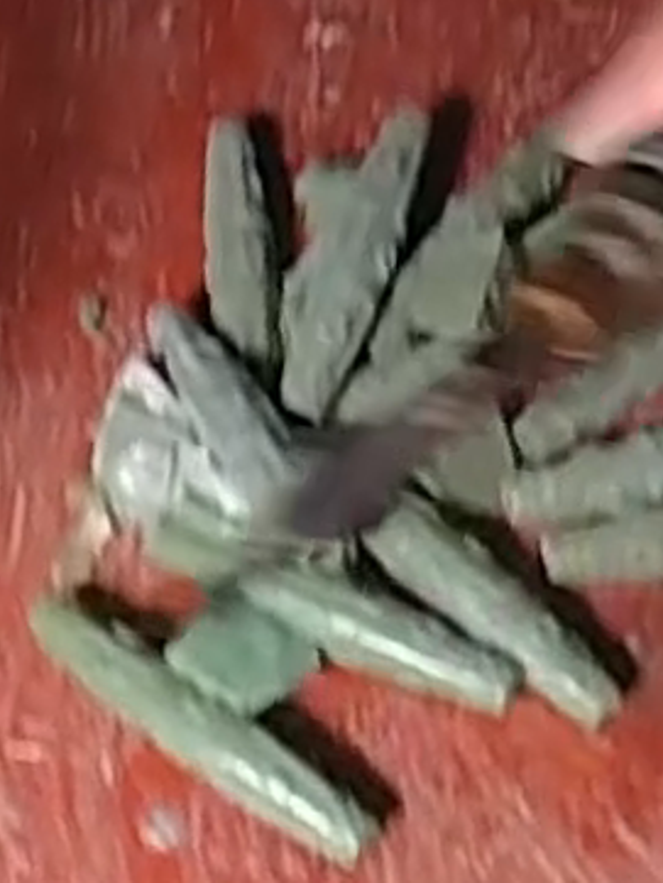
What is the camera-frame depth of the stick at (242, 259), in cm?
26.6
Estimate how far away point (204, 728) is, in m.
0.22
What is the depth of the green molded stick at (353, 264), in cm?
25.2
